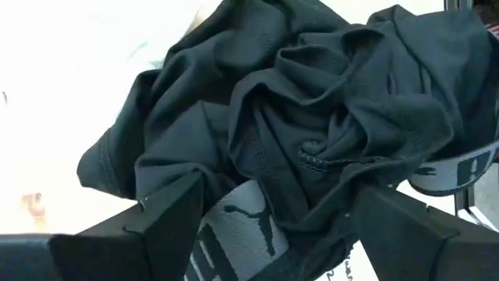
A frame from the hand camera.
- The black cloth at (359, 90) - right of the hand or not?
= Yes.
